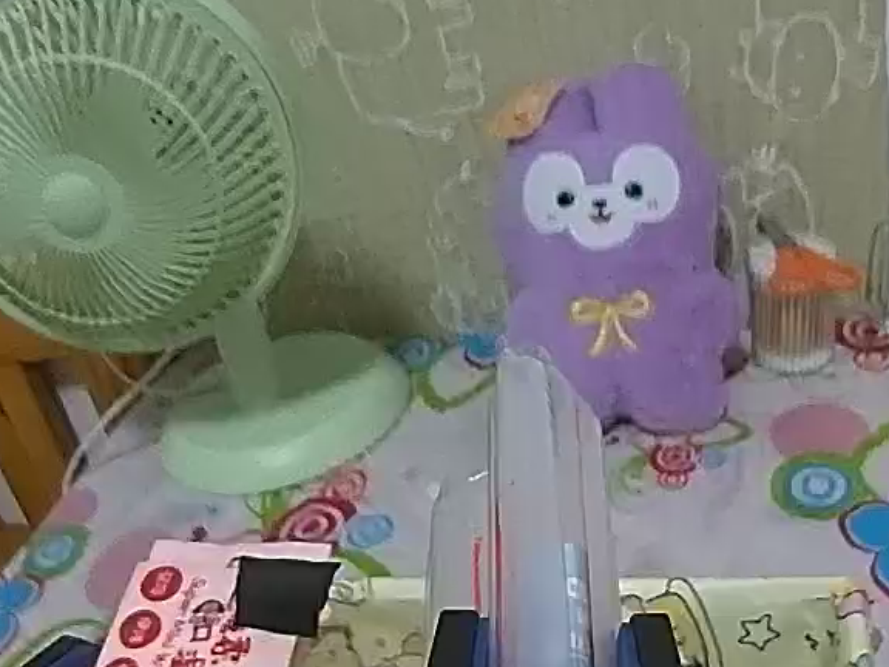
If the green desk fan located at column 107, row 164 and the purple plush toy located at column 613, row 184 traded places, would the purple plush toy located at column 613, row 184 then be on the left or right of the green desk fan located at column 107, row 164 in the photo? left
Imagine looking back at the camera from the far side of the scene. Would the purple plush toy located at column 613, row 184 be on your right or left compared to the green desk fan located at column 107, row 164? left
